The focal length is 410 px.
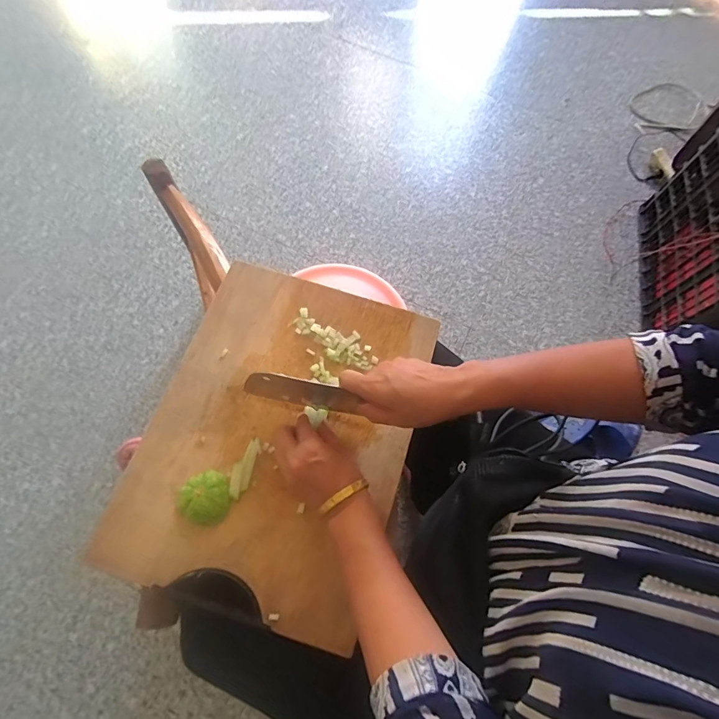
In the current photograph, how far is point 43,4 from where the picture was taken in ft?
4.399

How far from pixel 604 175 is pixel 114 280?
4.575 ft

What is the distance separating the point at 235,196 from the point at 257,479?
0.881m

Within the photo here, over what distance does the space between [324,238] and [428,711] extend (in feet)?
3.222

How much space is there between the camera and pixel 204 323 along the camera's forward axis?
0.531 metres

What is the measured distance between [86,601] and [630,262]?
4.765ft

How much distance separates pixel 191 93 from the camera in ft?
4.025

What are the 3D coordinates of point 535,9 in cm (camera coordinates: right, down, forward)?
(65.0, -129.1, 150.0)

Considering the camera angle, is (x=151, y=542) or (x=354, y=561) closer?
(x=354, y=561)

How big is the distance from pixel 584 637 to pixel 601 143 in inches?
57.88

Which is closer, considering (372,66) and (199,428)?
(199,428)

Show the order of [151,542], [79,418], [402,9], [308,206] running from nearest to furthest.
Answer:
[151,542], [79,418], [308,206], [402,9]

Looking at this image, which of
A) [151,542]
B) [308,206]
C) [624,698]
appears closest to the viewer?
[624,698]

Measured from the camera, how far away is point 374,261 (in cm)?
104.3

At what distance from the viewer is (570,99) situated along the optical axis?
1.325 m

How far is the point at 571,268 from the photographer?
3.536 feet

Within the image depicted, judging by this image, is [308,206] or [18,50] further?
[18,50]

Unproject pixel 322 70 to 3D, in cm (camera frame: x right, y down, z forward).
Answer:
(-11.7, -91.7, 129.0)

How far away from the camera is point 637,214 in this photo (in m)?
1.158

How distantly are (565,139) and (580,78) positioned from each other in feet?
1.022

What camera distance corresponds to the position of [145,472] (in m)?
0.456

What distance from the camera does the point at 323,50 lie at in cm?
132.4

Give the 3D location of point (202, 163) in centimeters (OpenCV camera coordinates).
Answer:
(-43.9, -54.9, 113.7)
